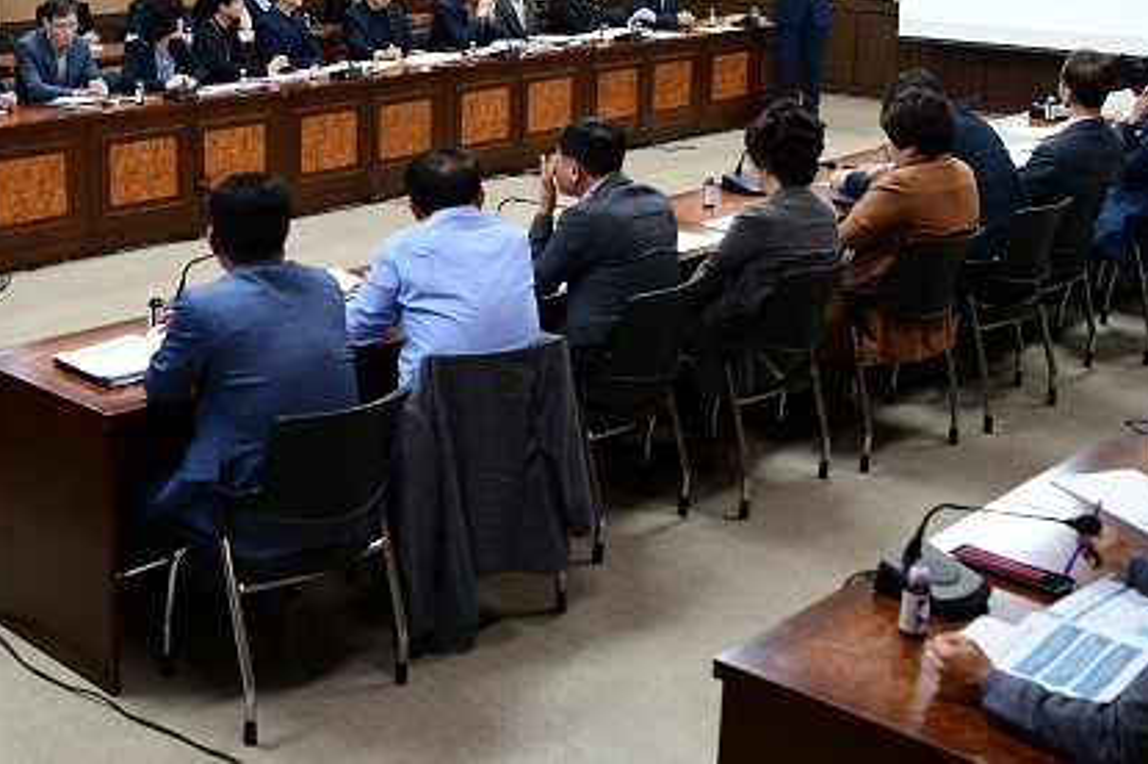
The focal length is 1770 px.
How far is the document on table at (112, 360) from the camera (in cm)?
423.4
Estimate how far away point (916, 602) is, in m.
2.926
